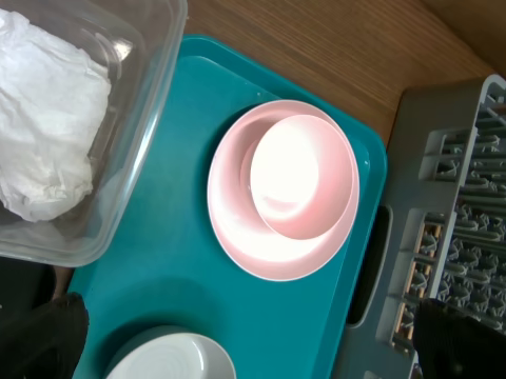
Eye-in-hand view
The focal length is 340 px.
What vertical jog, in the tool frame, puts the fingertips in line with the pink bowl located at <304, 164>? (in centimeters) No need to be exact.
Go 7 centimeters down.
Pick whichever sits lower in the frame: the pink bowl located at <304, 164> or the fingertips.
In the frame, the fingertips appear lower than the pink bowl located at <304, 164>.
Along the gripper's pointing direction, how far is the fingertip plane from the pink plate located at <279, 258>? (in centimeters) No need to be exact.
About 23 centimeters.
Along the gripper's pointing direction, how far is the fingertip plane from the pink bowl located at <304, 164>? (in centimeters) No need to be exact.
About 28 centimeters.
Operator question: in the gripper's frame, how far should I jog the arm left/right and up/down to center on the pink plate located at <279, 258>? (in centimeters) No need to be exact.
Move 3 centimeters right and 15 centimeters down.
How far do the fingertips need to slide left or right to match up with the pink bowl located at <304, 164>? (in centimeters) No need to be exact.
I'd say 6 centimeters right.
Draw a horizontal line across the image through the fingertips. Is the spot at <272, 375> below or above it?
The spot at <272, 375> appears below the fingertips in the image.
